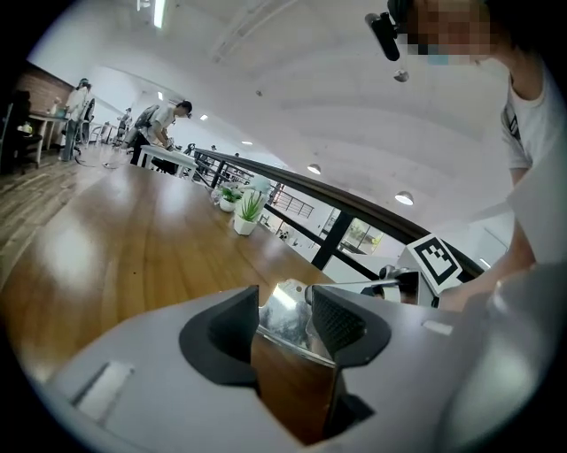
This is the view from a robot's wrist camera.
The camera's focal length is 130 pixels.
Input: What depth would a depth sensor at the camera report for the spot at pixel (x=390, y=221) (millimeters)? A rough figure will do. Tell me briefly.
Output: 383 millimetres from the camera.
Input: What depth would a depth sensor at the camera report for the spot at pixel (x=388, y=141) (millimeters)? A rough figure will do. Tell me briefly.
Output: 2595 millimetres from the camera.
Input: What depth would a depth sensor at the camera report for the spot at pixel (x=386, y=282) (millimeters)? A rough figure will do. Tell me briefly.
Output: 120 millimetres from the camera.
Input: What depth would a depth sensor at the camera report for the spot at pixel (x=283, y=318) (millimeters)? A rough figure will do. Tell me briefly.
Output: 158 millimetres from the camera.
